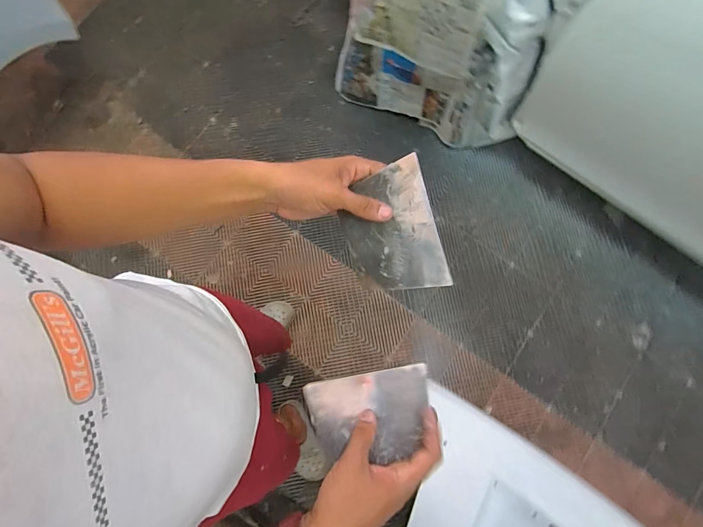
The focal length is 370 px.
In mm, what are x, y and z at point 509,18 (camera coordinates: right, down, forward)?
(436, -674, 1008)

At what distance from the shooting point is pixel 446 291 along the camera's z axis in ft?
4.852

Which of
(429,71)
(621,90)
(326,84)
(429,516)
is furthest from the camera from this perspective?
(326,84)

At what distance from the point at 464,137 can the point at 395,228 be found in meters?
1.249

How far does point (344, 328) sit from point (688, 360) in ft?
4.351

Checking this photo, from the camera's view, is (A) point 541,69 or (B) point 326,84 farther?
(B) point 326,84

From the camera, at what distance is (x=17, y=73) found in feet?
5.128

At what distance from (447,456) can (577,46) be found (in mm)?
1176

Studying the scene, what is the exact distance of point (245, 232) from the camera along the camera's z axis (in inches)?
58.85

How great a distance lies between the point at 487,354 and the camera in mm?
1424

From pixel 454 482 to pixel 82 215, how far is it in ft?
3.349

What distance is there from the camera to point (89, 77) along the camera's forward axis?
5.314 ft

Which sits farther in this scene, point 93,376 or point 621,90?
point 621,90

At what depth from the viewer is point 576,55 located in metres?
1.035

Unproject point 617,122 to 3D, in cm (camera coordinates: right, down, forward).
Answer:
(84.6, -44.8, 116.2)

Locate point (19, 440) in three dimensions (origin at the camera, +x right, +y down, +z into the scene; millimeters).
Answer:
(-165, 88, 182)

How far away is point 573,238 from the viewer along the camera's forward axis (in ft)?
4.888

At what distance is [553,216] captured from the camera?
150.8 centimetres

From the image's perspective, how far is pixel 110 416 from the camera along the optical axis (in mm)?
240

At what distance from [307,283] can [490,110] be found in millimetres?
929

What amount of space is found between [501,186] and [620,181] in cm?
40.5

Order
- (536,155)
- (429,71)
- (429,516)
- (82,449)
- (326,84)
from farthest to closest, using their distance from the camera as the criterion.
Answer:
(326,84), (536,155), (429,71), (429,516), (82,449)

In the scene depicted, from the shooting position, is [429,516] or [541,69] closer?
[429,516]
